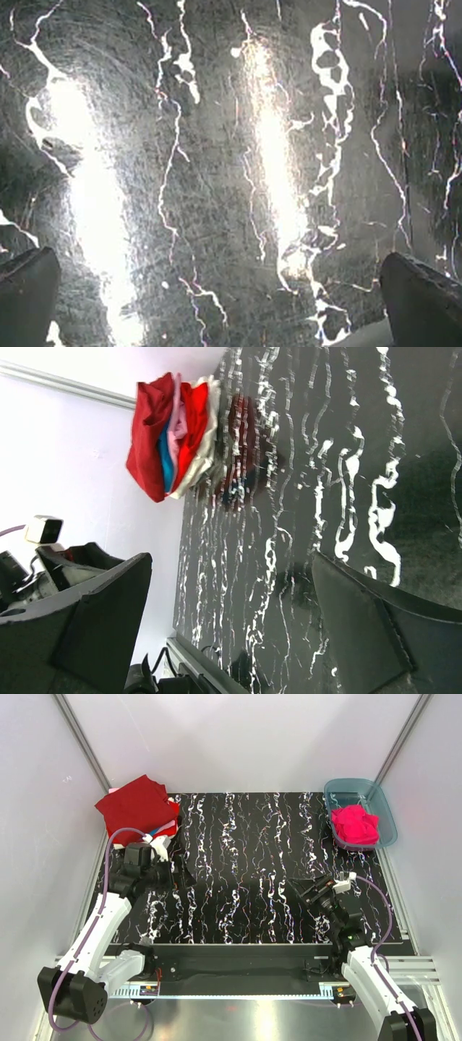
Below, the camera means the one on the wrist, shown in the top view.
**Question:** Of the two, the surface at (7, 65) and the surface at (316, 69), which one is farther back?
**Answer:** the surface at (316, 69)

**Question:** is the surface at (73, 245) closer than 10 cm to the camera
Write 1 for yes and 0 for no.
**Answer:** 0

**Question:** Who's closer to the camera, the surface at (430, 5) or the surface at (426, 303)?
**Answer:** the surface at (426, 303)

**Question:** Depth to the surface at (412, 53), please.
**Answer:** 37.1 cm

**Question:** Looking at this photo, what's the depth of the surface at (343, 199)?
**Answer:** 36.0 cm

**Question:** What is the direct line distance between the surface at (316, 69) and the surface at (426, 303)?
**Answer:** 23.9 cm

